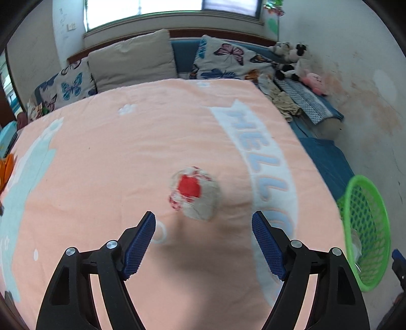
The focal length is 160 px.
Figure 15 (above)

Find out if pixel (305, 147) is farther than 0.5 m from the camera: yes
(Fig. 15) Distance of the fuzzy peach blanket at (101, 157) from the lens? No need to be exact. around 0.22 m
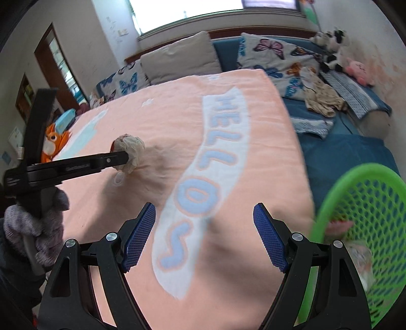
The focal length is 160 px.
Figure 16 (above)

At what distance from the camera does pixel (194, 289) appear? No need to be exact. around 0.12 m
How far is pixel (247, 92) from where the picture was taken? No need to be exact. around 0.32 m
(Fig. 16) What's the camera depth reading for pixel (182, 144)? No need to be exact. around 0.25 m
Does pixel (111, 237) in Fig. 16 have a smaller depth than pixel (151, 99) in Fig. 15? yes
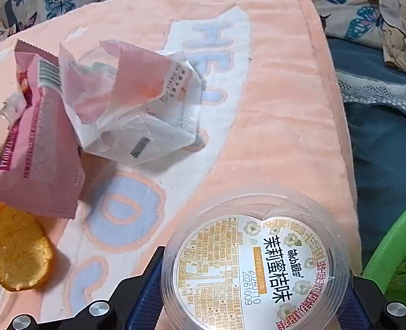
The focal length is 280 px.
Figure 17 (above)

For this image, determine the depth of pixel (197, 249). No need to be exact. around 0.11 m
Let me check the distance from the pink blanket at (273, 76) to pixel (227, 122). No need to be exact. around 0.06 m
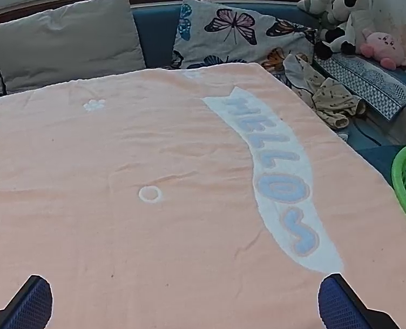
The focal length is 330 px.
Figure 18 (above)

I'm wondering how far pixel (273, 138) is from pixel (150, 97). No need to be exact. around 0.24 m
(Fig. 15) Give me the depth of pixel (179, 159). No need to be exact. around 0.23 m
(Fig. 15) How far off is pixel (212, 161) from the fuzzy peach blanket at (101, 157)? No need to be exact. around 0.18 m
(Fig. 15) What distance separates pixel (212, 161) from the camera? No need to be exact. around 0.23 m
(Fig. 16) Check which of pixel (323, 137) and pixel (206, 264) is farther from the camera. pixel (323, 137)
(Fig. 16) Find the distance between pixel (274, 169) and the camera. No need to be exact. around 0.18 m
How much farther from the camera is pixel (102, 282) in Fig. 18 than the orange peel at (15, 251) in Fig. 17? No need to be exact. 0.11 m
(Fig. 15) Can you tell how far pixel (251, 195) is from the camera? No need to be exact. around 0.20 m
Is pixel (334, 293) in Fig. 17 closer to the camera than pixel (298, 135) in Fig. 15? yes
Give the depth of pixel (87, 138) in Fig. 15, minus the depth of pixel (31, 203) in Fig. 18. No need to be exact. -0.09 m
